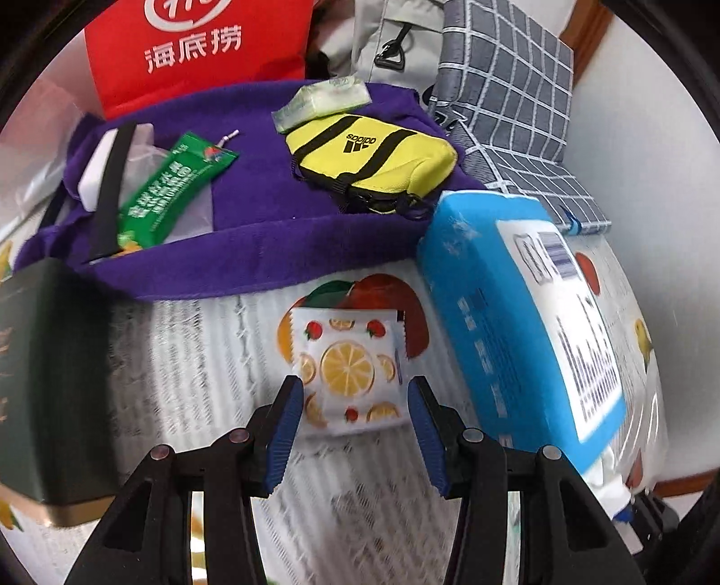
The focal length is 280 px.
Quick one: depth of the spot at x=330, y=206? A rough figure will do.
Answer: 17 cm.
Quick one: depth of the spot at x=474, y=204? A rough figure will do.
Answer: 12 cm.
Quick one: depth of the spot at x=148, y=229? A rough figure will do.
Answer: 13 cm.
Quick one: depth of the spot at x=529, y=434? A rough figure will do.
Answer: 10 cm.
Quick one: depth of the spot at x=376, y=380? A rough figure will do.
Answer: 14 cm.
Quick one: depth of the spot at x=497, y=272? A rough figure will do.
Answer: 11 cm.
